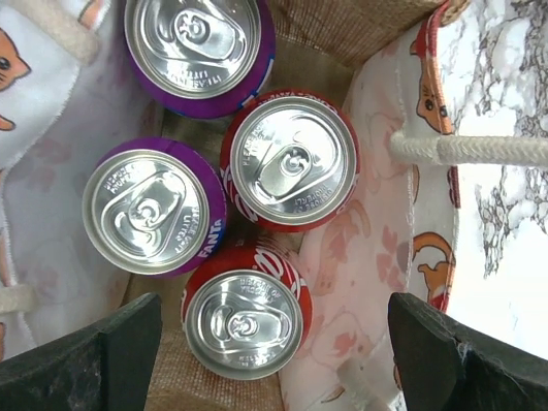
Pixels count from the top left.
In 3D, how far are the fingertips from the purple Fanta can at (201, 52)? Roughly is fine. 102 mm
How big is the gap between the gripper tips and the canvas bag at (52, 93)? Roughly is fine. 117 mm
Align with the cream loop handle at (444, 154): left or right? right
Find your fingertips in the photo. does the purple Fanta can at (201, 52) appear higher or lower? higher
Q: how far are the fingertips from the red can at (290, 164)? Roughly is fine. 59 mm
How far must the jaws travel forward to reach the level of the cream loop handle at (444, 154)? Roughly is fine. 34 mm
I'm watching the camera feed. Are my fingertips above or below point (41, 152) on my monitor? below
